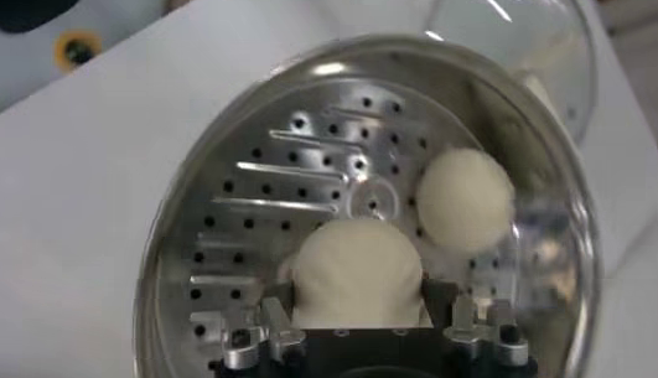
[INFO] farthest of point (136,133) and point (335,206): point (136,133)
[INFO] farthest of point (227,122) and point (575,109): point (575,109)
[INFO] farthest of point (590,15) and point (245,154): point (590,15)
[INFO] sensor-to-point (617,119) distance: 60.0 cm
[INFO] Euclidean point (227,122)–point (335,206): 11.7 cm
